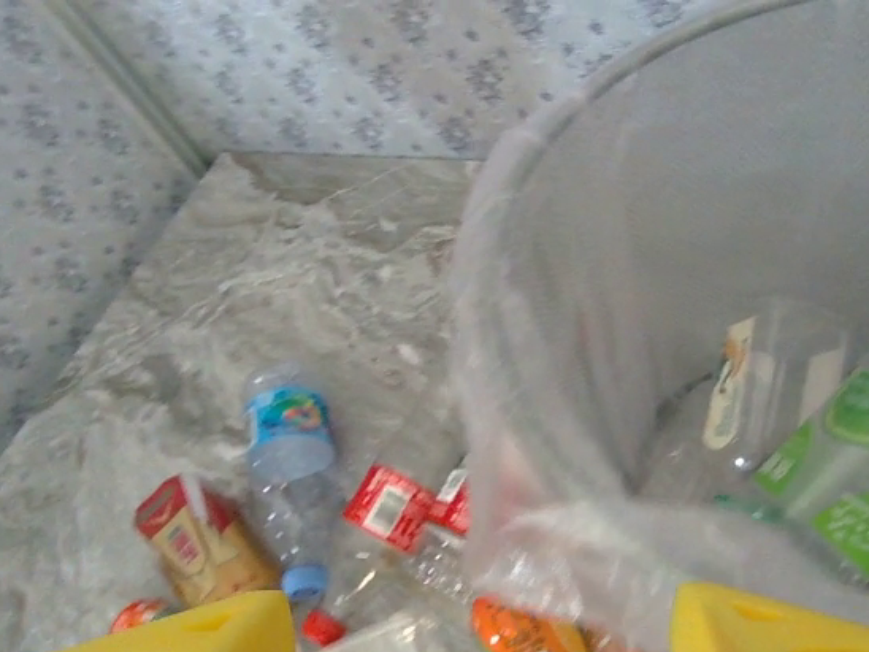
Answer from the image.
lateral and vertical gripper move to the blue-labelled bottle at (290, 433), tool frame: left: 0.145 meters and down: 0.175 meters
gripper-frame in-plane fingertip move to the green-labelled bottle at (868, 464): right: 0.167 meters and down: 0.071 meters
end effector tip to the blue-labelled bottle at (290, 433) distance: 0.423 meters
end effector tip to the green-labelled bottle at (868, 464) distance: 0.236 meters
